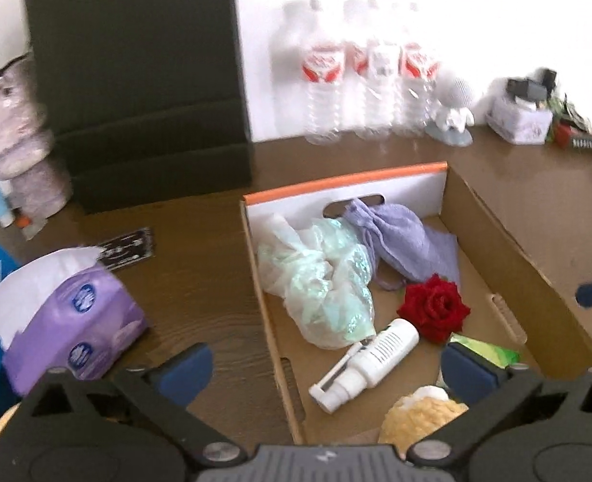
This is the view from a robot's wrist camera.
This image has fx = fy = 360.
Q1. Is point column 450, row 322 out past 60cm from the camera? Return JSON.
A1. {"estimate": false}

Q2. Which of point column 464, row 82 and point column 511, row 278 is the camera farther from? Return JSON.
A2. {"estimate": "point column 464, row 82"}

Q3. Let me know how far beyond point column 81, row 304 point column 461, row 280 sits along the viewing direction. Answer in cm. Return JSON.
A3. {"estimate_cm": 8}

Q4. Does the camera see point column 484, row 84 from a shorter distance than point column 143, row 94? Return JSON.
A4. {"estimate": false}

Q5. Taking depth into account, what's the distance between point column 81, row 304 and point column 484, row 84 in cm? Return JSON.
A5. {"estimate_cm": 67}

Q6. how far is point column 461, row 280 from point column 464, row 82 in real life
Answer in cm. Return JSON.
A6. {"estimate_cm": 32}

